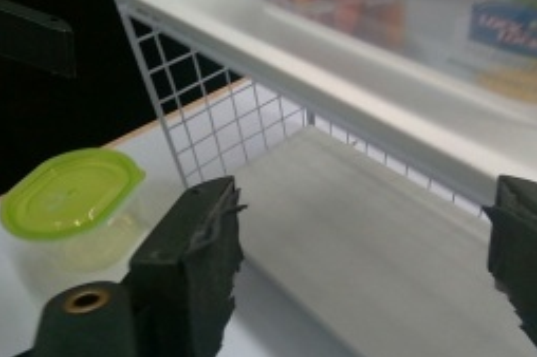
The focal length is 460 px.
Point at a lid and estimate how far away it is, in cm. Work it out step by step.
Position in the image: (77, 189)
Endpoints: (25, 238), (113, 150)
Size in pixels = √((113 − 25)² + (238 − 150)²) = 124 px
Actual size ≈ 9.9 cm
Distance from the camera = focal length × actual size ÷ size in pixels = 460 × 9.9 ÷ 124 = 36.7 cm
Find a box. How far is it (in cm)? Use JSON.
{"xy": [533, 11], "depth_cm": 13.6}
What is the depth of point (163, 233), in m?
0.079
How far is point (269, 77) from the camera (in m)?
0.206
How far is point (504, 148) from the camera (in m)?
0.150
